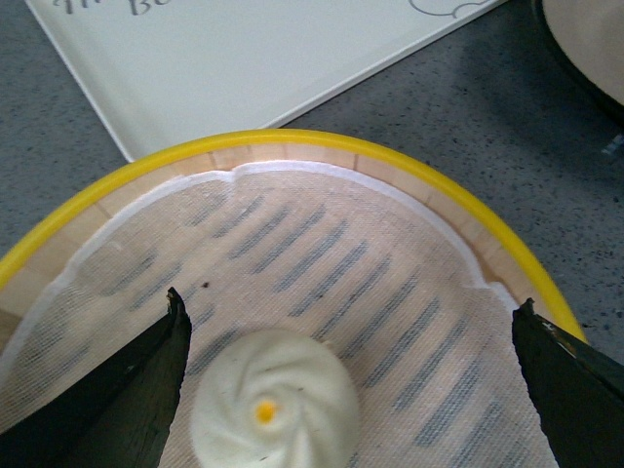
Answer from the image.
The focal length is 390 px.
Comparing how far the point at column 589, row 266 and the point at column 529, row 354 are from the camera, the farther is the point at column 589, row 266.
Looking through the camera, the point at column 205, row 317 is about 0.170 m away.
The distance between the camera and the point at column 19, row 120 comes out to 0.268 m.
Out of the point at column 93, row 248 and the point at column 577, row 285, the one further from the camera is the point at column 577, row 285.
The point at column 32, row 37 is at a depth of 0.315 m.
